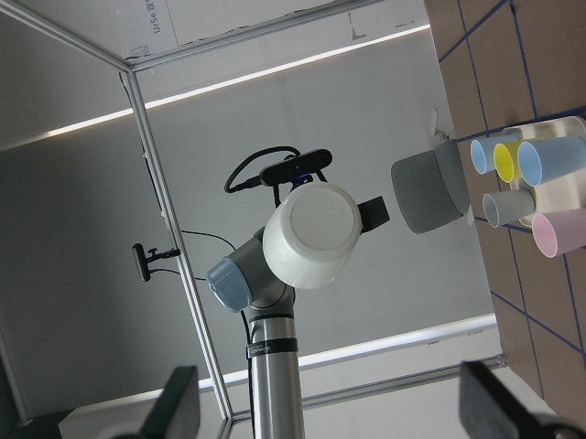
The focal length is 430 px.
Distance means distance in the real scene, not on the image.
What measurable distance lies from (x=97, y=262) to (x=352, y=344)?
1.66 m

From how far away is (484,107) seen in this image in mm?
1025

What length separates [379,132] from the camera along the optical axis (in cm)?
248.6

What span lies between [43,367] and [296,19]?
8.752ft

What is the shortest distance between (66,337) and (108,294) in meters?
0.41

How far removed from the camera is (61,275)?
2.67m

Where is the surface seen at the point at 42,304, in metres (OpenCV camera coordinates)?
(-1.606, 0.539, 2.702)

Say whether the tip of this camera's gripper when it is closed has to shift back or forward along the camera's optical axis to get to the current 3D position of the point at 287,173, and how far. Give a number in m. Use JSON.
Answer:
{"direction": "forward", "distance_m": 0.366}

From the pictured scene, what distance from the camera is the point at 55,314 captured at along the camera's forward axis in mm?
2700

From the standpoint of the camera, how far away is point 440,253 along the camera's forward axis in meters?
2.50

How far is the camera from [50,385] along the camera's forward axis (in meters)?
2.75

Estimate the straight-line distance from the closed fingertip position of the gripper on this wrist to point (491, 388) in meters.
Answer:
0.06

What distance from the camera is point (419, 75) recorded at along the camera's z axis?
243.7cm

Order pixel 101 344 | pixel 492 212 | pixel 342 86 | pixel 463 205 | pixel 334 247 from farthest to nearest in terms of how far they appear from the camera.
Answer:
pixel 101 344, pixel 342 86, pixel 463 205, pixel 492 212, pixel 334 247

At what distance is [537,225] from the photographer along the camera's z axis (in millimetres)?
744

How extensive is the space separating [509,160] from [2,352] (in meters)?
3.18

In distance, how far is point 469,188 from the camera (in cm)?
128.5

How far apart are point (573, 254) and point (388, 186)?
1.73m

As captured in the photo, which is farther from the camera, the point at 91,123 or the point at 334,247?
the point at 91,123

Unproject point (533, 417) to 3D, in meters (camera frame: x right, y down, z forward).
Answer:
(0.062, 0.052, 0.111)

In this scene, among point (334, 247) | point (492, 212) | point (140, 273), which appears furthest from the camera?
point (140, 273)

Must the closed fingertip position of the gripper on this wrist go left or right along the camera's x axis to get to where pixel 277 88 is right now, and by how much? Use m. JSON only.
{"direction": "left", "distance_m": 0.112}

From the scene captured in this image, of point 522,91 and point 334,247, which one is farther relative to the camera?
point 522,91

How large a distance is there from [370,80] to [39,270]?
7.698 ft

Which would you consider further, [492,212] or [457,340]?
[457,340]

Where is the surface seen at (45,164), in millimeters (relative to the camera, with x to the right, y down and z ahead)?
(-1538, -342, 2618)

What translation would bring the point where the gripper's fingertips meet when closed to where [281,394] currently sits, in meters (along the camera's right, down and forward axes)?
(-0.032, 0.206, 0.480)
